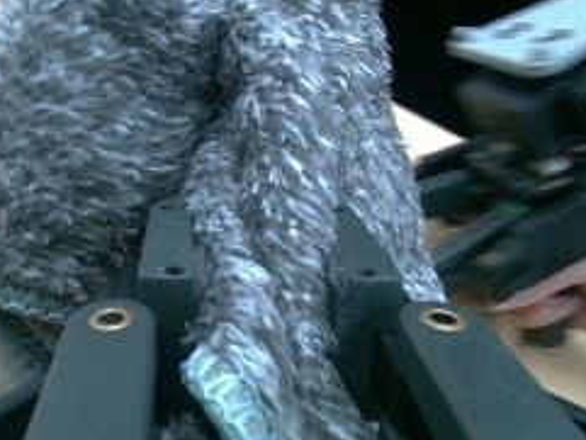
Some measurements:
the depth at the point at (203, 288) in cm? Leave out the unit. 8.7
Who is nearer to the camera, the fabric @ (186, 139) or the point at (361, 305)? point at (361, 305)
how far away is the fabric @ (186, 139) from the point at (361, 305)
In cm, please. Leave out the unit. 5.7
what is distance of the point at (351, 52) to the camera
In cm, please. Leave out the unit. 12.4
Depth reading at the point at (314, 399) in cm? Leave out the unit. 8.2
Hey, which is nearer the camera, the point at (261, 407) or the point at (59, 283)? point at (261, 407)
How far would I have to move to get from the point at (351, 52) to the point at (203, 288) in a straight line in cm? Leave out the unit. 6.7
